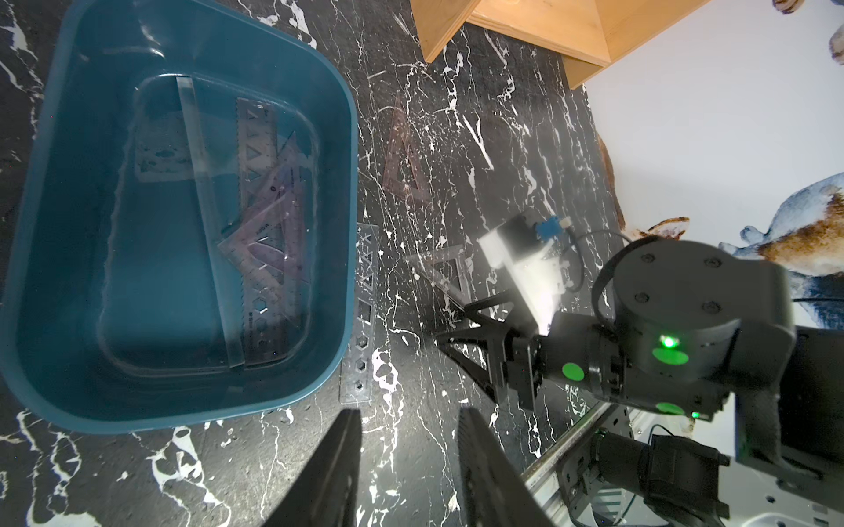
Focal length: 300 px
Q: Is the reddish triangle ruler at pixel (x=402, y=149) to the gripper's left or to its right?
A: Left
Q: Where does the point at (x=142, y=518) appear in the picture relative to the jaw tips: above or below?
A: Below
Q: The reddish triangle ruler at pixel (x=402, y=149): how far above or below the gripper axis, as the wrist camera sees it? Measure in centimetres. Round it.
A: Up 4 centimetres
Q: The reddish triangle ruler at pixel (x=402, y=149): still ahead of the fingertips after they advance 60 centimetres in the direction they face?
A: No
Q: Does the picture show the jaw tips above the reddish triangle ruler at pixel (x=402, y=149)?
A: No
